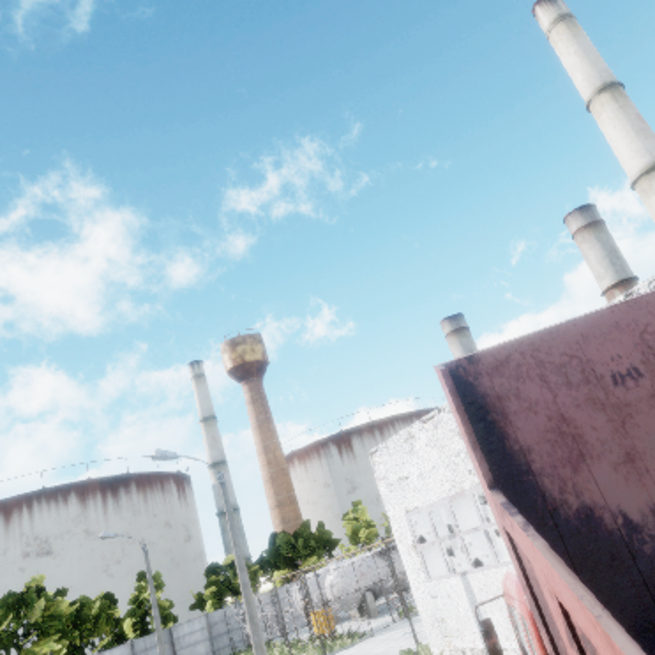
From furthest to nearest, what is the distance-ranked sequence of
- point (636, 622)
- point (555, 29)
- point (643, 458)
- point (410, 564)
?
point (555, 29), point (410, 564), point (643, 458), point (636, 622)

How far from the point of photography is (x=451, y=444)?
19021mm

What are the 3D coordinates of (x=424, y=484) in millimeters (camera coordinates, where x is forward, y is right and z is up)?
(20450, 3601, -5690)

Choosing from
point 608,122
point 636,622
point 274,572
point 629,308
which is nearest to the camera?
point 636,622

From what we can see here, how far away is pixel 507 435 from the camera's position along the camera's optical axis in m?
4.82

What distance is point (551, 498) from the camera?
4.56 m

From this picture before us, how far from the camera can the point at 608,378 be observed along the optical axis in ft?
15.9

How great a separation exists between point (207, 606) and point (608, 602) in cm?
5446

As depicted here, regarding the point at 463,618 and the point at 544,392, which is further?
the point at 463,618

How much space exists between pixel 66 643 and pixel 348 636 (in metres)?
25.4

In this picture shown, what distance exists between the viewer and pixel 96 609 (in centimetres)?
5076

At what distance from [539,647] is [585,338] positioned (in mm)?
3160

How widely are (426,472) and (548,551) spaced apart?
701 inches

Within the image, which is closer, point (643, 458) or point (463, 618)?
point (643, 458)

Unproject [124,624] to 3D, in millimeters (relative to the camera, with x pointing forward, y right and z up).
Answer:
(49653, -16852, -24966)

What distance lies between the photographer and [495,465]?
4743mm

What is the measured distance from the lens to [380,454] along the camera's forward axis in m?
22.8

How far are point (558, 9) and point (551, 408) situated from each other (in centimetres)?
3965

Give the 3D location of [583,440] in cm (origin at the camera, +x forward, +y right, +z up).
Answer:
(469, 219, -96)

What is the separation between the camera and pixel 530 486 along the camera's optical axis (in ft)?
15.2

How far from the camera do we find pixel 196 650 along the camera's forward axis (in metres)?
46.8

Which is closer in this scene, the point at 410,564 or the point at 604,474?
the point at 604,474

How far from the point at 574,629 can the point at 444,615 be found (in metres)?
19.2
